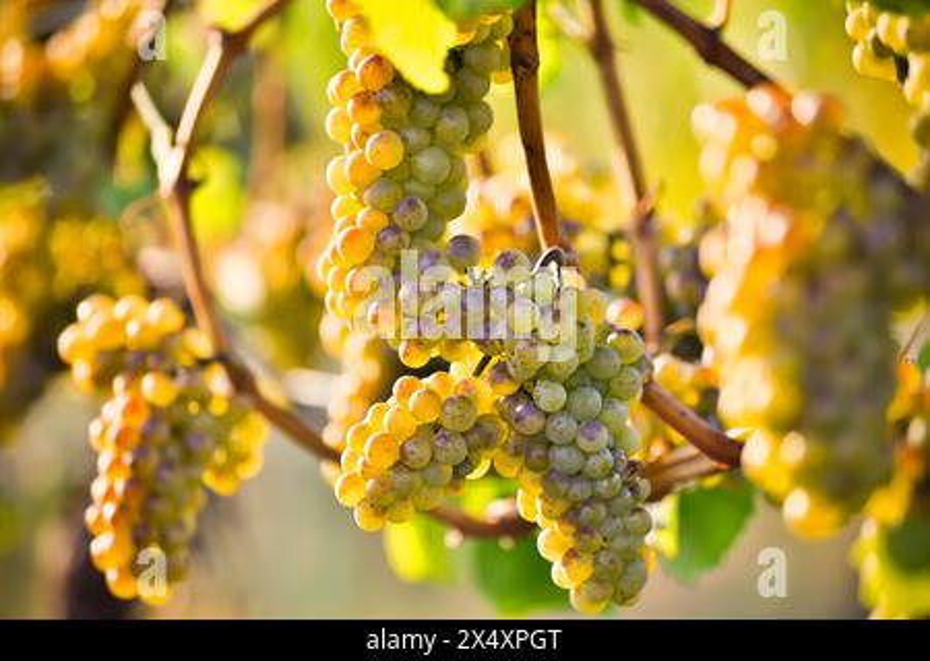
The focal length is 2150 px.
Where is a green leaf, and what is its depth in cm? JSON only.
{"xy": [703, 527], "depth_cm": 110.9}
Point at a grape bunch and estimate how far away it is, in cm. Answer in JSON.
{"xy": [571, 428], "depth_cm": 82.2}
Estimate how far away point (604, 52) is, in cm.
115.4
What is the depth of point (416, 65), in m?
0.812
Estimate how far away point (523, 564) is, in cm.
117.6
